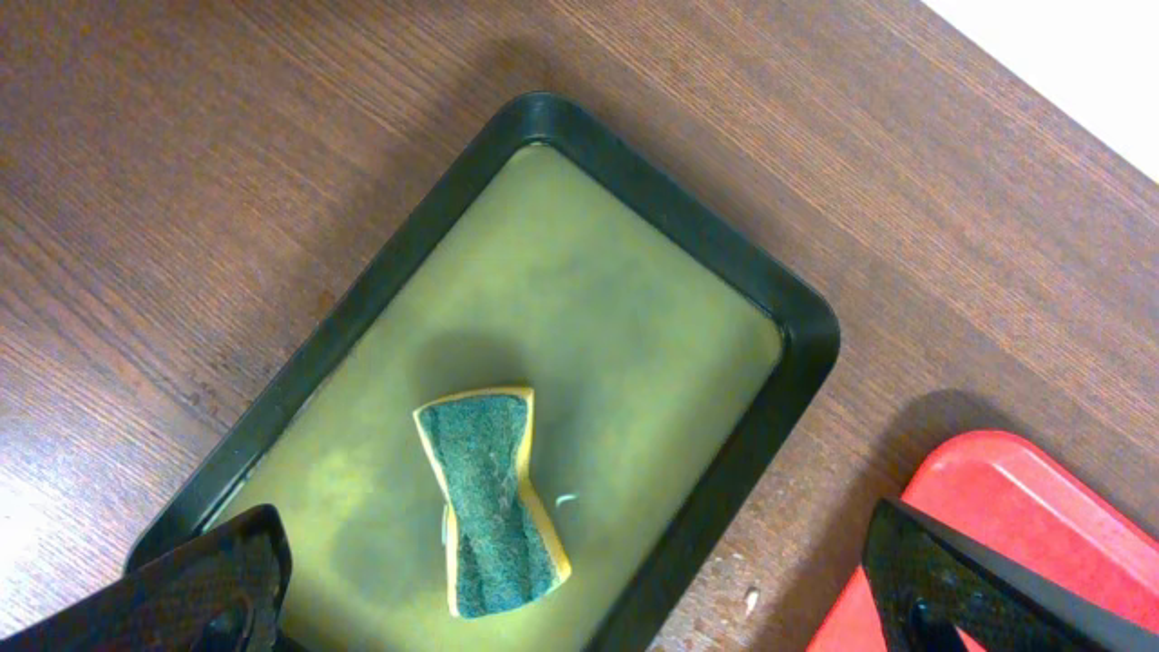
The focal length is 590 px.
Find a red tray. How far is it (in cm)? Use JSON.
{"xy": [991, 488], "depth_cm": 31.5}
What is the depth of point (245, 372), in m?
0.271
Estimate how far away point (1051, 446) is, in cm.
32.7
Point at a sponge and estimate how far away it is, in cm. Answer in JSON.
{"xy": [509, 564], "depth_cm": 24.8}
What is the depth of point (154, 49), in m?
0.285
